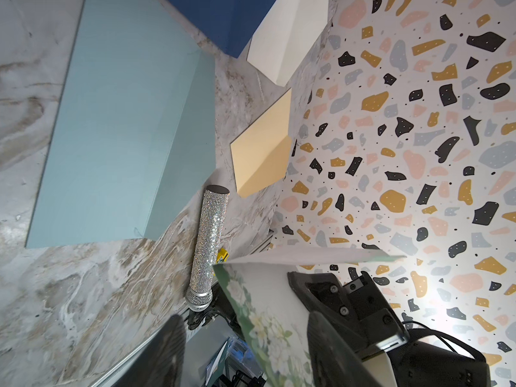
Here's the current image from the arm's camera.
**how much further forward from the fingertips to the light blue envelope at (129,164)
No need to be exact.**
about 6 inches

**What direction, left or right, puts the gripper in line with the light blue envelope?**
left

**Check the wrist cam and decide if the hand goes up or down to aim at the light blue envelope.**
up

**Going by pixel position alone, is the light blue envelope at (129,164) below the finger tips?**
no

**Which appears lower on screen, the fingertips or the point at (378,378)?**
the point at (378,378)

